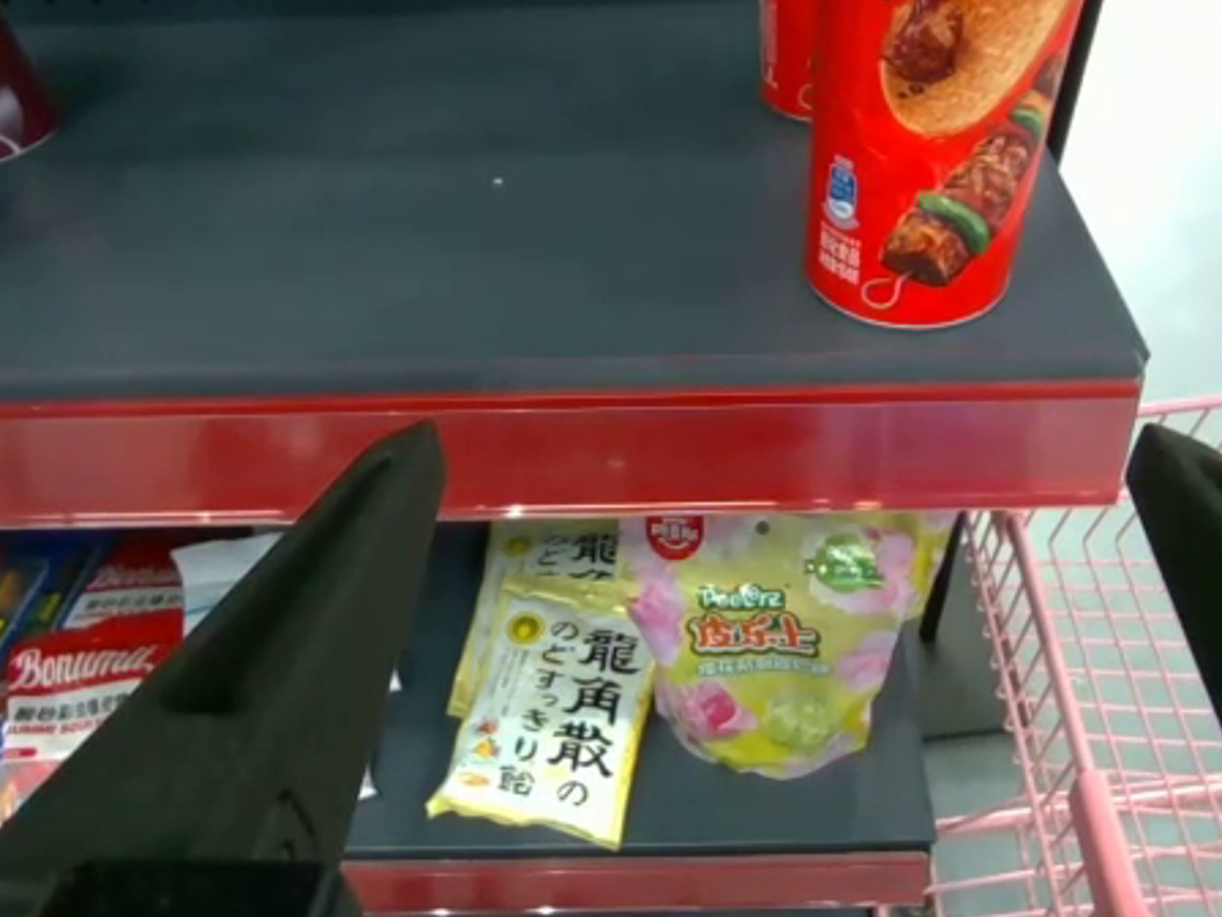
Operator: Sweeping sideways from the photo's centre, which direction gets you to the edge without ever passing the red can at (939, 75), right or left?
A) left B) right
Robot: A)
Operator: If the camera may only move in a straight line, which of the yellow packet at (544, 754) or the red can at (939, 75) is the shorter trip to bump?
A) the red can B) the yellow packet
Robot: A)
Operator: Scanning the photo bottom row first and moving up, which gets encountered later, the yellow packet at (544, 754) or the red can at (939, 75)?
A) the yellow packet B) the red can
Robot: B)
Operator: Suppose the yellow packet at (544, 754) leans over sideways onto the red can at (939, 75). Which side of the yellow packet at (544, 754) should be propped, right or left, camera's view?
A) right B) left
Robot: A)
